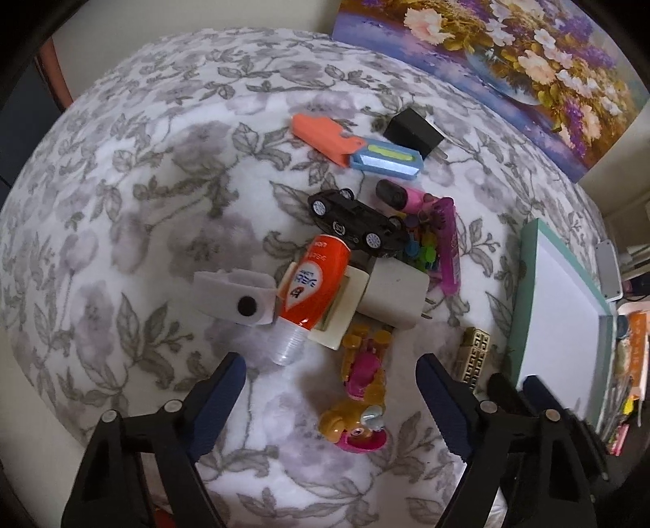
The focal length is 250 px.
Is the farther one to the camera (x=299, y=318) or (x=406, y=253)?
(x=406, y=253)

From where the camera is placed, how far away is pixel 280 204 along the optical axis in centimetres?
18.7

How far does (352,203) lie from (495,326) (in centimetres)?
17.0

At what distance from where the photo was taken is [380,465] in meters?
0.150

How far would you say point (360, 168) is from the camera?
200mm

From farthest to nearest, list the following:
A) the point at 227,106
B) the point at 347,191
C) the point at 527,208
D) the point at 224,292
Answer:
the point at 527,208 → the point at 227,106 → the point at 347,191 → the point at 224,292

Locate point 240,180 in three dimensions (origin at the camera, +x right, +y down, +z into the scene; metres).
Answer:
(-0.074, -0.088, 0.187)

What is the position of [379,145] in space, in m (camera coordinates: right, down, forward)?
(0.045, -0.128, 0.199)

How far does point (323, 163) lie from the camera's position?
203 millimetres

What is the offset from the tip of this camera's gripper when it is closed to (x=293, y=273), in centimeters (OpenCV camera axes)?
(-2.1, -4.2, 1.3)

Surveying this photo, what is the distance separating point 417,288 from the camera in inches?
6.30

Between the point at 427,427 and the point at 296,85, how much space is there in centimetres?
38.1

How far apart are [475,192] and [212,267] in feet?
0.880

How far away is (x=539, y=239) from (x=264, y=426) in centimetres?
34.4

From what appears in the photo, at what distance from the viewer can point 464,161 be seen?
232mm

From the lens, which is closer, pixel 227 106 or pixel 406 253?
pixel 406 253

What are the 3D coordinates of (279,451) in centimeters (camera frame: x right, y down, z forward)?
(-3.5, 11.4, 14.3)

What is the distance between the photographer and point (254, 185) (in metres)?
0.188

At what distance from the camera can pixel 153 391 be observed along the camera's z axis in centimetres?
13.8

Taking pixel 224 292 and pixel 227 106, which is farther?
pixel 227 106

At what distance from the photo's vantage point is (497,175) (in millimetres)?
244

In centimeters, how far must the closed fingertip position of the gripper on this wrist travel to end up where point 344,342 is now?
1.4

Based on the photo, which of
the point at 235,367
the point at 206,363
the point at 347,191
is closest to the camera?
the point at 235,367

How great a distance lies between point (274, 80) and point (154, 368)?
33.6 centimetres

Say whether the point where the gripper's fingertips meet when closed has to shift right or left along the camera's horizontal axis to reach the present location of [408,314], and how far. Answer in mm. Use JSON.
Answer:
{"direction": "right", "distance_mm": 51}

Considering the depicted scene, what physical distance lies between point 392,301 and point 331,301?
4.0 centimetres

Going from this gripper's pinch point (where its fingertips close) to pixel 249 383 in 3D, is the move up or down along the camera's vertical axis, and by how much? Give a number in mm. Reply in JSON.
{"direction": "down", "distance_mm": 31}
